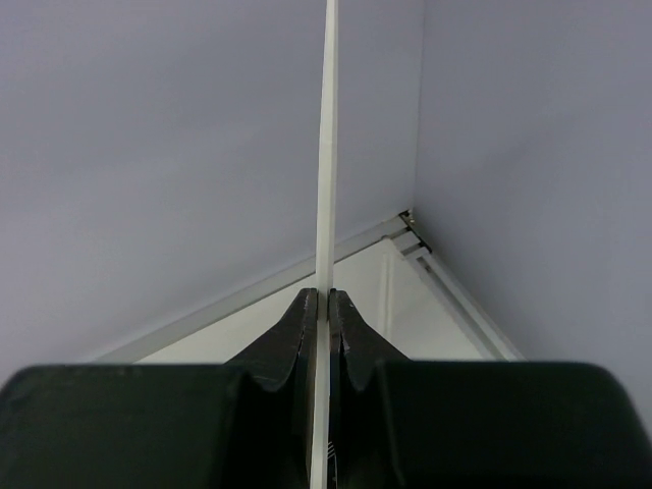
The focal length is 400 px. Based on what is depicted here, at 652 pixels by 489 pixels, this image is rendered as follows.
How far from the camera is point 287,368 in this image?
0.08 m

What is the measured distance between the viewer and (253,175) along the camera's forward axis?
0.38 m

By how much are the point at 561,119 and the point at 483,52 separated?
82 mm

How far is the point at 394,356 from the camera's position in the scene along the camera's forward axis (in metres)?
0.08

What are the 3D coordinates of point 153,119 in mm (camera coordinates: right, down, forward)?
(-128, -94, 303)

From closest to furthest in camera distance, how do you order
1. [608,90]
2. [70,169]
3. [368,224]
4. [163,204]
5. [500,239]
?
[608,90] < [70,169] < [163,204] < [500,239] < [368,224]

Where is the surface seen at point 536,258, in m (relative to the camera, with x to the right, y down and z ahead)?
(0.187, 0.014, 0.349)

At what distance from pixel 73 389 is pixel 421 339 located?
41.2 centimetres

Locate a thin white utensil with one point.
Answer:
[328, 154]

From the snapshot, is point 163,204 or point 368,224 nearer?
point 163,204

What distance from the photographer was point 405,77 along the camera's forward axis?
1.257ft

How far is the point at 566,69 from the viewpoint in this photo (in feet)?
0.81

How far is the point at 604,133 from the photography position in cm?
24.1

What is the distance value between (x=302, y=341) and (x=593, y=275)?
11.32 inches

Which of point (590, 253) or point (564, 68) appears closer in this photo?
point (564, 68)

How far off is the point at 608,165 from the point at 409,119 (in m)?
0.21

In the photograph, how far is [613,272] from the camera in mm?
279

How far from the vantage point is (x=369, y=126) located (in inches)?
16.03
